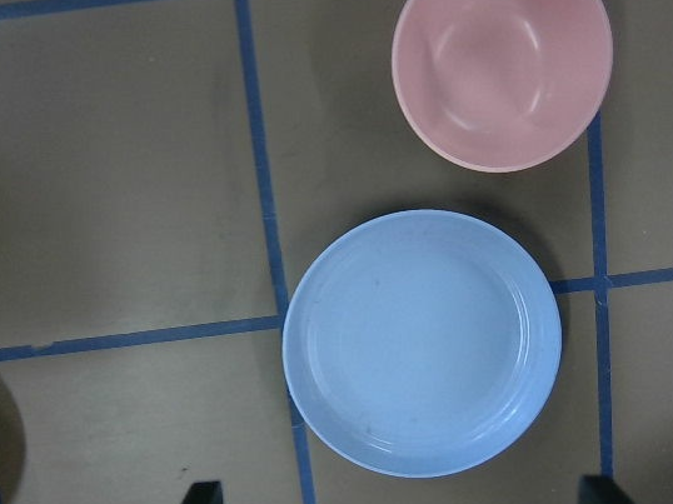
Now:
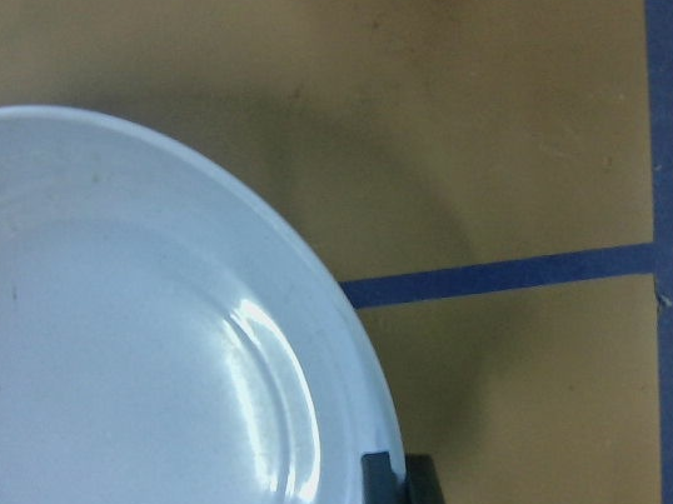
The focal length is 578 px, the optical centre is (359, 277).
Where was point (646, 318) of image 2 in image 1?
[591, 309]
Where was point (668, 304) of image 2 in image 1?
[600, 303]
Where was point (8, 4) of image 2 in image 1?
[323, 172]
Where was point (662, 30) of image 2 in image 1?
[597, 188]
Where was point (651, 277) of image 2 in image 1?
[593, 291]
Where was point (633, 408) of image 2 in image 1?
[586, 349]
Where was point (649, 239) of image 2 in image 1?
[592, 275]
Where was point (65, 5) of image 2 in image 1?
[348, 174]
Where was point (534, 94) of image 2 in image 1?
[544, 213]
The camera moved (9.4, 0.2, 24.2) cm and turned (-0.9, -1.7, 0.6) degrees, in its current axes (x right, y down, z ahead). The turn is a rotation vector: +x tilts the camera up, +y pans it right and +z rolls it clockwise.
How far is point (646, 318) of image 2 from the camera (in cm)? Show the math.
Same point in image 1: (591, 309)
Lens distortion: small
Without the rotation = (591, 309) rotated by (0.9, 1.7, -0.6) degrees = (611, 298)
Shift in x = 611 - 646 = -35 px
Pixels from centre = 611 - 359 = 252 px
Depth = (focal length × move right - pixels from centre × move ahead) / shift = (578 × 9.4 - 252 × 24.2) / (-35) = (5433.2 - 6098.4) / (-35) = -665.2 / (-35) = 19.0 cm
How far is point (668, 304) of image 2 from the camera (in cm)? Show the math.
Same point in image 1: (600, 303)
Lens distortion: small
Without the rotation = (600, 303) rotated by (0.9, 1.7, -0.6) degrees = (620, 292)
Shift in x = 620 - 668 = -48 px
Pixels from centre = 620 - 359 = 261 px
Depth = (focal length × move right - pixels from centre × move ahead) / shift = (578 × 9.4 - 261 × 24.2) / (-48) = (5433.2 - 6316.2) / (-48) = -883 / (-48) = 18.4 cm
